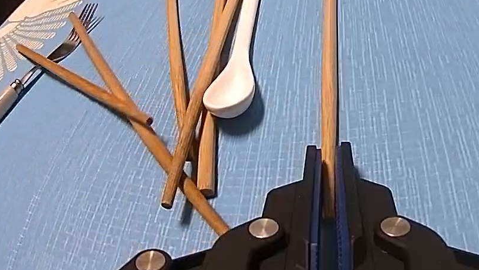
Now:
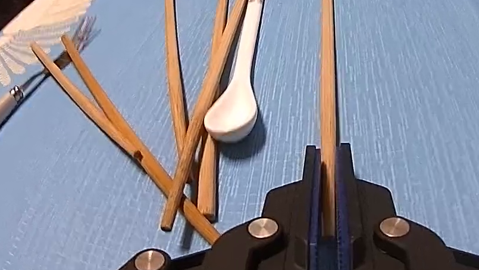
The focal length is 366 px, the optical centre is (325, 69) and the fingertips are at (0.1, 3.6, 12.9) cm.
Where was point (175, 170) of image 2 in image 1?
[176, 148]
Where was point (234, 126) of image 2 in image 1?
[233, 102]
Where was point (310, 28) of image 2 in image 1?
[308, 3]
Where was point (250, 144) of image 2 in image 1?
[248, 119]
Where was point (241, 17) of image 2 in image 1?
out of view
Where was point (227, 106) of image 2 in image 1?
[226, 83]
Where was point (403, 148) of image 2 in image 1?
[398, 122]
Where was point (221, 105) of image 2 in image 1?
[220, 83]
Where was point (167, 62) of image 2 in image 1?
[169, 41]
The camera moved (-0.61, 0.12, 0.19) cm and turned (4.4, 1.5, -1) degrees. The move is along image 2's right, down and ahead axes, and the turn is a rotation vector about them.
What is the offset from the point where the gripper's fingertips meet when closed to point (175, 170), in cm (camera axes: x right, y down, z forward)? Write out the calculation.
Same point in image 1: (176, 148)
Lens distortion: noticeable, but triangulation still works here
Without the rotation = (176, 148) rotated by (-4.4, -1.5, 1) degrees = (160, 176)
Shift in x = 160 - 175 = -15 px
Pixels from centre = 160 - 325 = -165 px
Depth = (focal length * move right - pixels from centre * move ahead) / shift = (366 * (-0.61) - (-165) * 0.19) / (-15) = (-223.26 - (-31.35)) / (-15) = -191.91 / (-15) = 12.8 cm
Right of the camera: about -5.8 cm
Down from the camera: about 3.9 cm
From the fingertips = (right, down, depth) - fingertips = (-5.8, 3.9, 12.8) - (0.1, 3.6, 12.9) = (-5.9, 0.3, -0.1) cm
Would closing now pinch that exact spot? no
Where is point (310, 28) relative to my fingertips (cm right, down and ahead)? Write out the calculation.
Same point in image 1: (308, 3)
Lens distortion: small
Without the rotation = (308, 3) rotated by (-4.4, -1.5, 1) degrees = (300, 31)
Shift in x = 300 - 310 = -10 px
Pixels from centre = 300 - 325 = -25 px
Depth = (focal length * move right - pixels from centre * move ahead) / shift = (366 * (-0.61) - (-25) * 0.19) / (-10) = (-223.26 - (-4.75)) / (-10) = -218.51 / (-10) = 21.9 cm
Right of the camera = (x - centre x) * depth / focal length = (310 - 325) * 21.9 / 366 = -0.9 cm
Down from the camera = (y - centre y) * depth / focal length = (28 - 69) * 21.9 / 366 = -2.5 cm
From the fingertips = (right, down, depth) - fingertips = (-0.9, -2.5, 21.9) - (0.1, 3.6, 12.9) = (-1.0, -6.1, 9.0) cm
Would closing now pinch that exact spot? no
